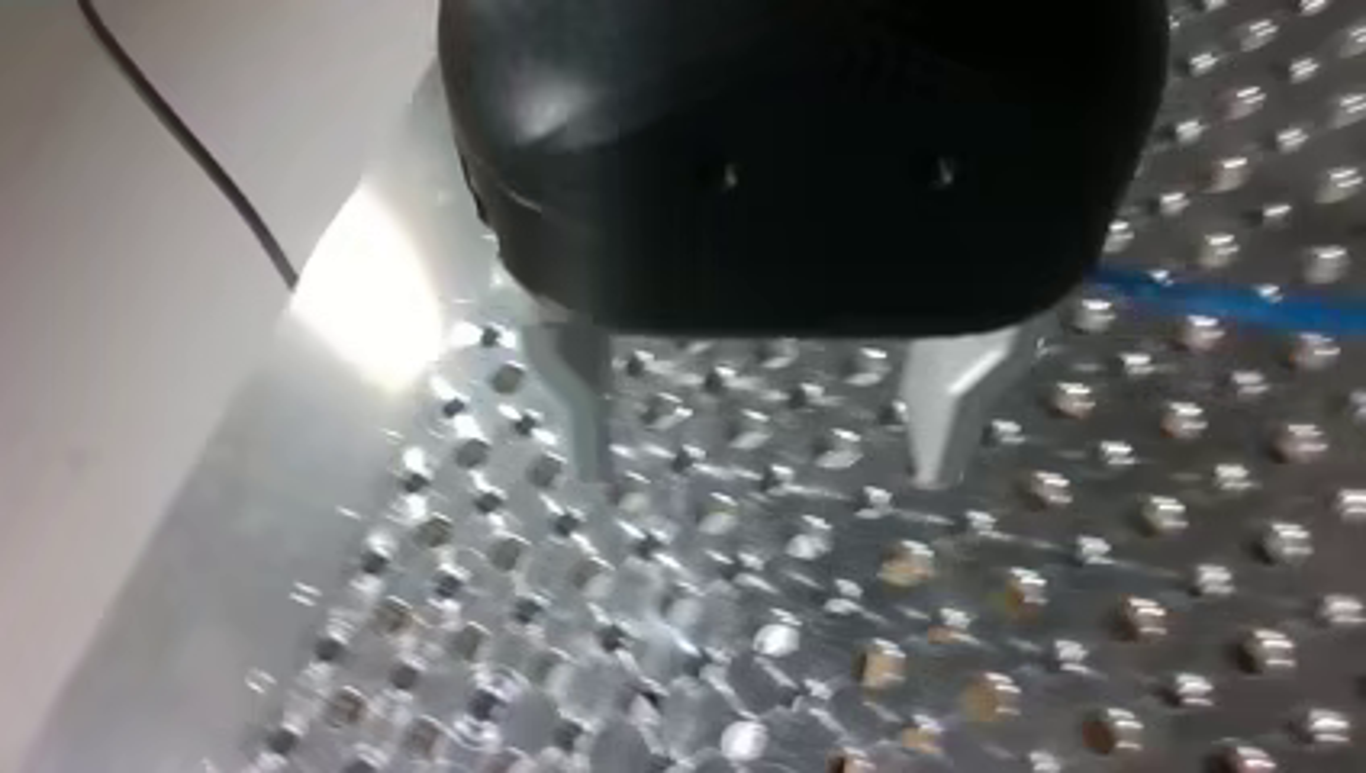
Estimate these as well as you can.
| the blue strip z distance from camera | 20 cm |
